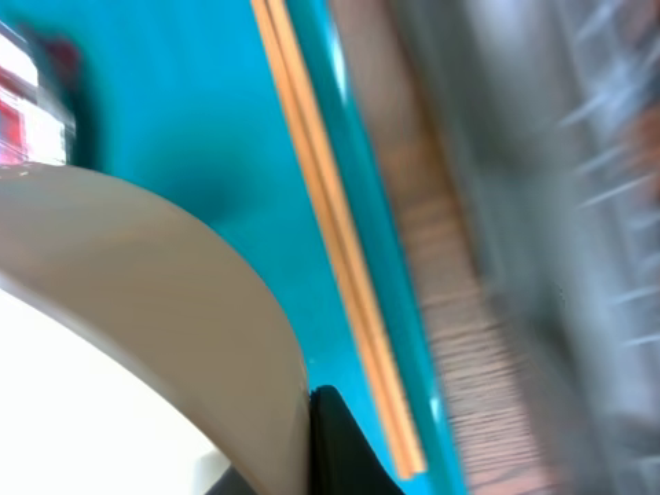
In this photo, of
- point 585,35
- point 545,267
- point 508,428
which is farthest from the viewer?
point 508,428

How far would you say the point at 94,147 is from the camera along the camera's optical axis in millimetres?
183

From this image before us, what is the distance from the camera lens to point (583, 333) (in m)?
0.18

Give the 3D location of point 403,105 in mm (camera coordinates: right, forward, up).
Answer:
(28, 170, 54)

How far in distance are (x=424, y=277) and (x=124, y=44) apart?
0.500 feet

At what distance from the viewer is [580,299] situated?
18.0cm

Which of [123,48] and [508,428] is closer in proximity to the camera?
[123,48]

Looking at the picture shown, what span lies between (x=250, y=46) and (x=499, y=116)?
0.317 feet

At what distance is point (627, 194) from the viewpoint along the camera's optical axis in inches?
6.67

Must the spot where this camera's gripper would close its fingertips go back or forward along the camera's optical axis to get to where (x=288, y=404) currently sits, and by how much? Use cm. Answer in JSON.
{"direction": "back", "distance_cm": 2.2}

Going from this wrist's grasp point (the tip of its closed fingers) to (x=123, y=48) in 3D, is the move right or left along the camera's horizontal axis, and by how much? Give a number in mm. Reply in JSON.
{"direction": "left", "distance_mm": 77}

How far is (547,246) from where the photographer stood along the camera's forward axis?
177 millimetres

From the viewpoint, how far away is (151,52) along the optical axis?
0.17 m

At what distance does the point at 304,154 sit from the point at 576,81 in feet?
0.33

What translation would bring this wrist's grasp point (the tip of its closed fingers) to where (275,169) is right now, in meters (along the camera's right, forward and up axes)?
(-0.017, 0.085, 0.066)

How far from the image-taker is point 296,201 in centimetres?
18.3

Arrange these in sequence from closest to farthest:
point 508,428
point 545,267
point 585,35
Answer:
point 585,35 < point 545,267 < point 508,428

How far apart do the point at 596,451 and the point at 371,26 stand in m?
0.20

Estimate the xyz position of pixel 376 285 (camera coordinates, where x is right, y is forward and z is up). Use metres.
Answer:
(0.019, 0.185, -0.016)

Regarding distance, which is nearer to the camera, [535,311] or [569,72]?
[569,72]

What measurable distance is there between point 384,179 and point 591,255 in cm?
8.5

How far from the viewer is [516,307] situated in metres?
0.18

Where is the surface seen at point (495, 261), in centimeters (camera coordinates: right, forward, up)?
(6.6, 18.1, -0.6)

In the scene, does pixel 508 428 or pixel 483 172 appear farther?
pixel 508 428

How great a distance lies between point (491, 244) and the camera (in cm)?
17.9

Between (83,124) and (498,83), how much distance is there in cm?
16.5

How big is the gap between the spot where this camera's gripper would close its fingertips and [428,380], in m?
0.11
